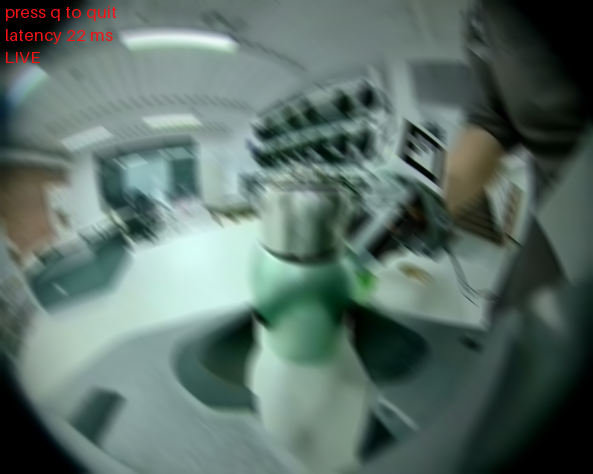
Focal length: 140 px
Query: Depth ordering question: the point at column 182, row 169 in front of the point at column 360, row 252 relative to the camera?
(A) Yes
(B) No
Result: (B) No
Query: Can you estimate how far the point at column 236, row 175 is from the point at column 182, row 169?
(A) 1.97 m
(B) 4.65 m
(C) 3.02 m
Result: (A) 1.97 m
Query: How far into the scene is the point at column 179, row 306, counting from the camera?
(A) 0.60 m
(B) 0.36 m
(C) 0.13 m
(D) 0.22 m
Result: (C) 0.13 m
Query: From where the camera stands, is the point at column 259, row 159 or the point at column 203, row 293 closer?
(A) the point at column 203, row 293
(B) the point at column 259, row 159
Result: (A) the point at column 203, row 293
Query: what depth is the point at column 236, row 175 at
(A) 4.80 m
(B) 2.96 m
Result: (A) 4.80 m
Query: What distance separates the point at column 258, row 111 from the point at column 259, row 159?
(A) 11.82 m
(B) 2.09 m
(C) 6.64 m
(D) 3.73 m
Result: (B) 2.09 m
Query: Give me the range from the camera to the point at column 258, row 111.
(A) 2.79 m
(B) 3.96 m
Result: (A) 2.79 m
